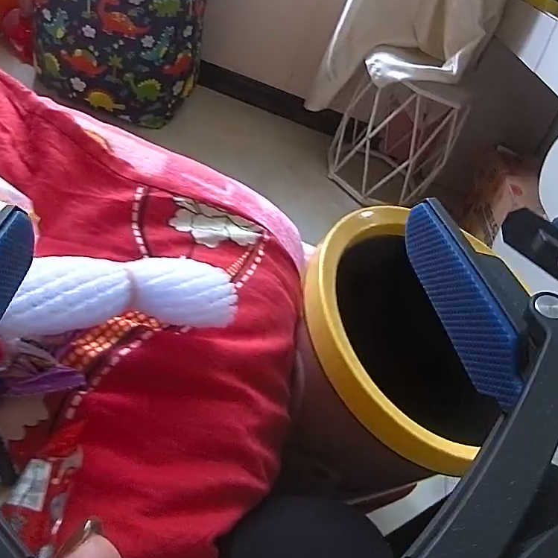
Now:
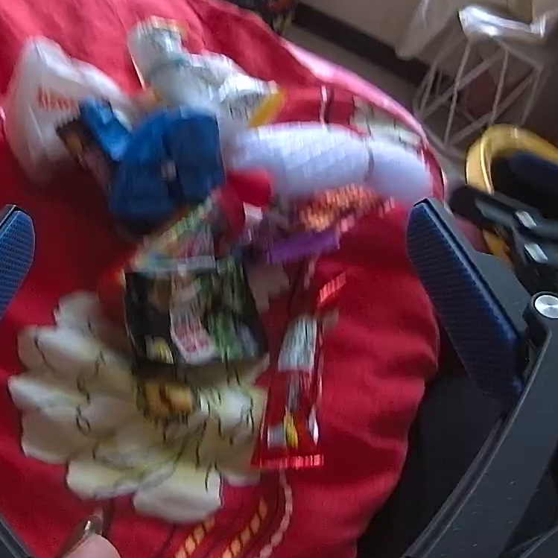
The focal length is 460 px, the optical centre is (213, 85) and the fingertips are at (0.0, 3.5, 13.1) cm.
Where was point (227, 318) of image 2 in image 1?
out of view
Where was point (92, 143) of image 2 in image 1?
out of view
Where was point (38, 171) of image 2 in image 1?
out of view
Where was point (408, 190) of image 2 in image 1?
[197, 312]
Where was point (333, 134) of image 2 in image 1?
[91, 261]
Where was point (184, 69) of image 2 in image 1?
out of view
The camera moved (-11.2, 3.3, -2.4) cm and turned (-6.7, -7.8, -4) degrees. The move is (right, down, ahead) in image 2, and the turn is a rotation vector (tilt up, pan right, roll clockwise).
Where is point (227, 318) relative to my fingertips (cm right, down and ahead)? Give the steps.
Same point in image 1: out of view, so can't triangulate
Depth ≈ 19.7 cm
Right of the camera ≈ 0.6 cm
Down from the camera ≈ 11.0 cm
From the fingertips = (right, down, depth) − fingertips = (0.6, 11.0, 19.7) − (0.0, 3.5, 13.1) = (0.6, 7.5, 6.6) cm
Between the fingers? no
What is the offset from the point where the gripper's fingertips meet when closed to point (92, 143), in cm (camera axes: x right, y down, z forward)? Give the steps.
Same point in image 1: out of view, so can't triangulate
Depth ≈ 21.3 cm
Right of the camera ≈ -5.8 cm
Down from the camera ≈ 2.7 cm
From the fingertips = (right, down, depth) − fingertips = (-5.8, 2.7, 21.3) − (0.0, 3.5, 13.1) = (-5.8, -0.8, 8.2) cm
Between the fingers? no
